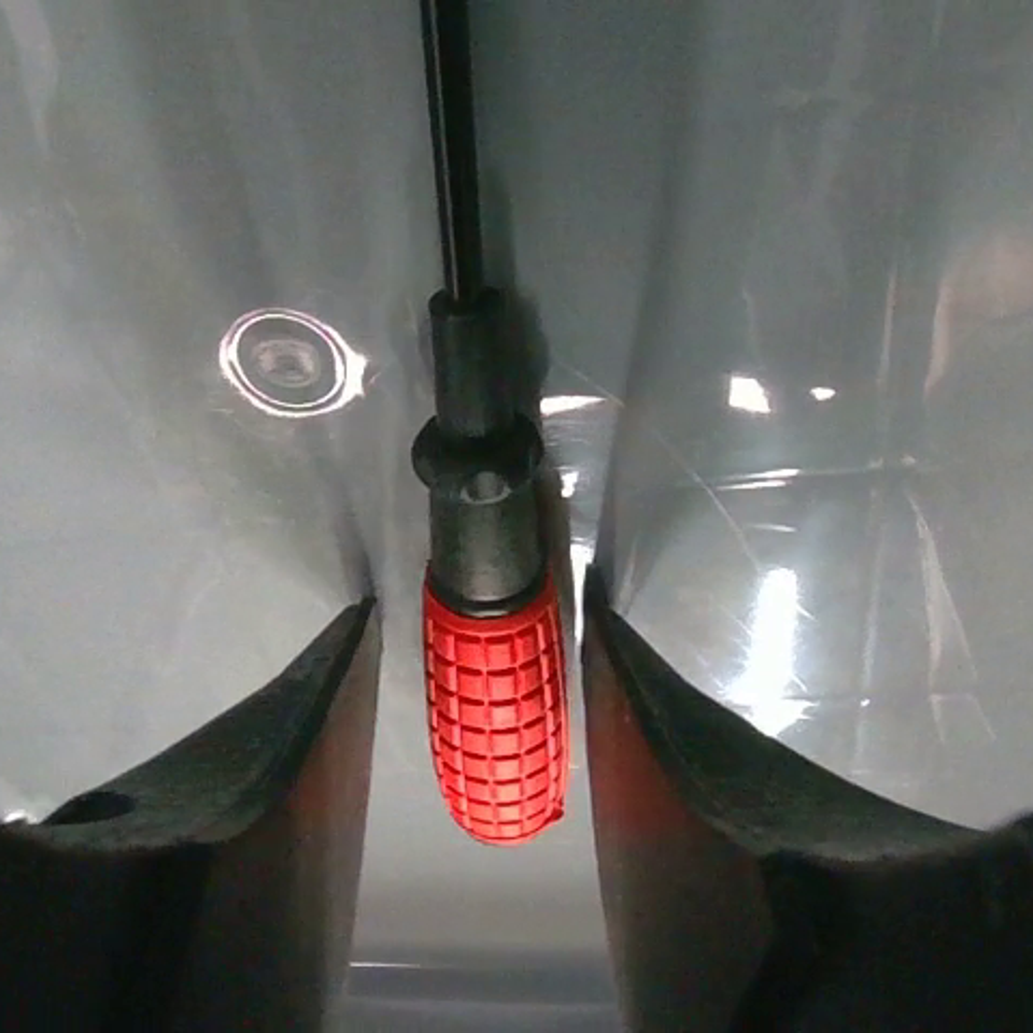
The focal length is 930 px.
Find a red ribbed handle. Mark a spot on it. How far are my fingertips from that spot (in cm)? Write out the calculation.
Where the fingertips would meet: pixel (482, 622), depth: about 14.9 cm
Red ribbed handle: pixel (493, 655), depth: about 13.1 cm
Forward = object depth - fingertip depth = 13.1 - 14.9 = -1.8 cm
Right of the fingertips: about 0.2 cm
Down from the fingertips: about 0.3 cm
Distance = sqrt(forward^2 + right^2 + down^2) = sqrt((-1.8)^2 + 0.2^2 + 0.3^2) = 1.8 cm
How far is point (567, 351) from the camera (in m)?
0.116
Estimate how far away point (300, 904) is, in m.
0.076
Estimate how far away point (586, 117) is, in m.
0.096
